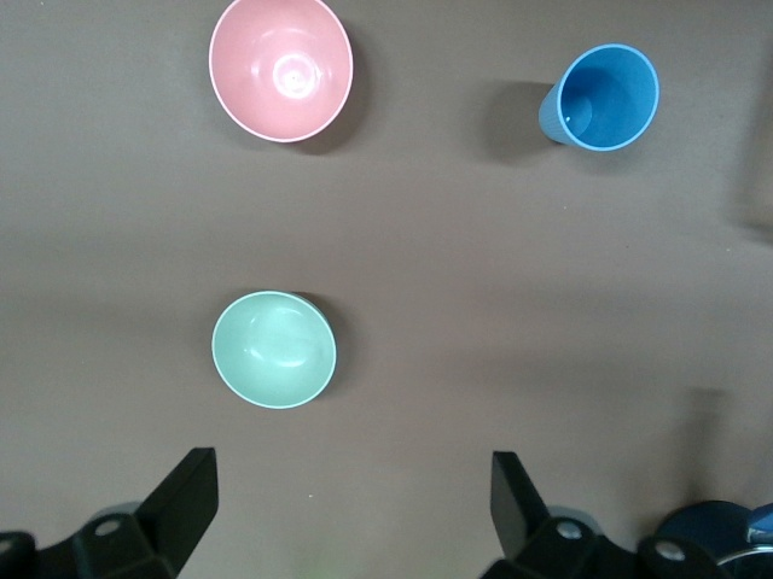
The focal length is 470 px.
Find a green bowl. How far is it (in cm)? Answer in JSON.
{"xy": [272, 340], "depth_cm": 55.2}
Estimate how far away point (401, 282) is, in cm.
53.2
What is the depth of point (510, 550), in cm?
12.1
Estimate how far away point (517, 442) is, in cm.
57.2
